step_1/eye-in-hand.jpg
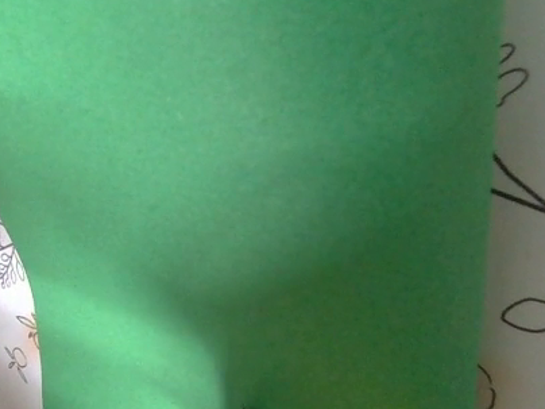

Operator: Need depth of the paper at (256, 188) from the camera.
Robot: 78 mm.
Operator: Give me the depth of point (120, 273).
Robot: 98 mm.
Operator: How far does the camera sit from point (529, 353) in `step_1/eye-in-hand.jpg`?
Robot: 65 mm.
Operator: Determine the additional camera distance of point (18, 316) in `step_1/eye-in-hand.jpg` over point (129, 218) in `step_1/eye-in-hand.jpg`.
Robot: 33 mm.
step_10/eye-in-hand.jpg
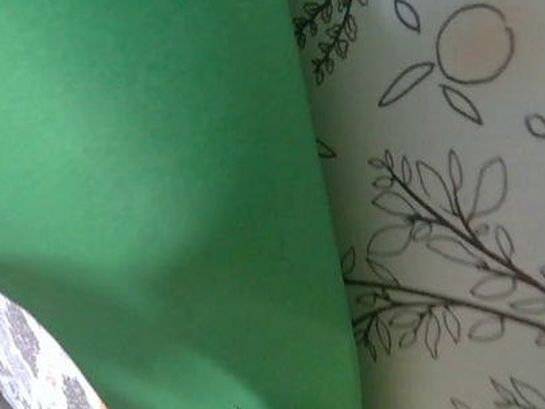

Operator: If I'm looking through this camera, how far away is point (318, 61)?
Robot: 81 mm.
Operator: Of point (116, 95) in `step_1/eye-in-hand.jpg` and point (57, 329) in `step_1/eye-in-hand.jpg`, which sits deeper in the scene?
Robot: Point (57, 329) in `step_1/eye-in-hand.jpg`.
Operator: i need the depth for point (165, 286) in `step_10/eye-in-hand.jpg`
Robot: 87 mm.
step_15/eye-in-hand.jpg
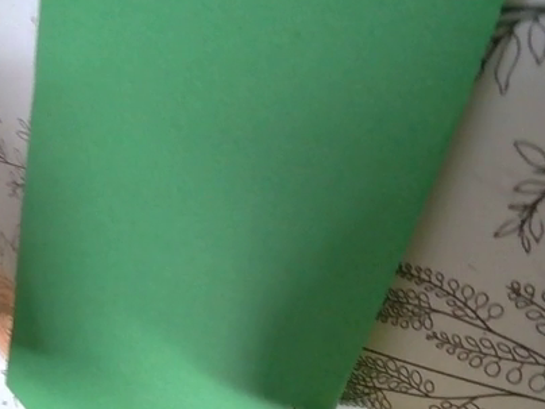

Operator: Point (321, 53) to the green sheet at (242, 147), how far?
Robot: 22 mm.
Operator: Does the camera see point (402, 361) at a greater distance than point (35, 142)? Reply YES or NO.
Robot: NO.
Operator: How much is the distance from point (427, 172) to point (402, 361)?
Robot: 35 mm.
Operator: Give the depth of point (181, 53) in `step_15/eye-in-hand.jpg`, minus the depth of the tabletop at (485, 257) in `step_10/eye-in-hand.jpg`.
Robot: 29 mm.
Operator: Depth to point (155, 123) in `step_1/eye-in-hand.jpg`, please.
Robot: 83 mm.
